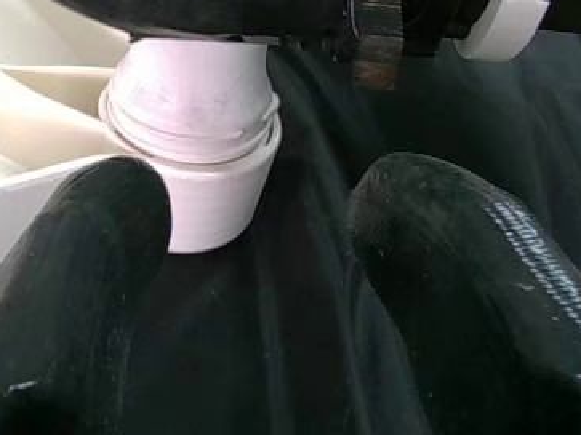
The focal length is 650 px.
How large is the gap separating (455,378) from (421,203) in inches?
0.84

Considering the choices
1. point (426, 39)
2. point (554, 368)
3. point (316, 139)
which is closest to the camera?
point (554, 368)

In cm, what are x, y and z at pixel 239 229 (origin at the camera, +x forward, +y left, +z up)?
(20.1, 1.6, -0.4)

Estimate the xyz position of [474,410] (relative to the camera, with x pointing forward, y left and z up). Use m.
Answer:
(0.070, -0.018, -0.019)

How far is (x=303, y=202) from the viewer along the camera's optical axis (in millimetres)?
221

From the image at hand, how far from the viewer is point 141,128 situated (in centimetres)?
17.2

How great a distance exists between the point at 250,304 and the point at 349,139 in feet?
0.297

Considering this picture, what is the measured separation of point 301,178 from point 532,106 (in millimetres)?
132

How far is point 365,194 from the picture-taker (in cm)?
9.6

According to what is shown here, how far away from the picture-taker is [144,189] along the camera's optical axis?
0.301ft

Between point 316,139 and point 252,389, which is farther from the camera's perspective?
point 316,139

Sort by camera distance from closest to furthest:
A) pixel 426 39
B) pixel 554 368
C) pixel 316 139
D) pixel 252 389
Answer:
1. pixel 554 368
2. pixel 426 39
3. pixel 252 389
4. pixel 316 139

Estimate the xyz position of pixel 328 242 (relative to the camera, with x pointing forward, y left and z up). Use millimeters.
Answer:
(210, -11, -8)

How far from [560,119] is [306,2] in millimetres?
220

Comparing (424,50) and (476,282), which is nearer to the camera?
(476,282)

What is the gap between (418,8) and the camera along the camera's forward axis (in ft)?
0.426

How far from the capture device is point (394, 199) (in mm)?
89

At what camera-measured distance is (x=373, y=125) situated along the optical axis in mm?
261

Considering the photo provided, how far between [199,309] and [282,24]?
0.294 ft

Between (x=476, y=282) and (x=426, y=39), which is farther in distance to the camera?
(x=426, y=39)

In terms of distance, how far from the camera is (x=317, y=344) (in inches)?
7.15

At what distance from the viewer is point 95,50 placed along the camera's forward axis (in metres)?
0.224

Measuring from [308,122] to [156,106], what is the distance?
9.3 centimetres
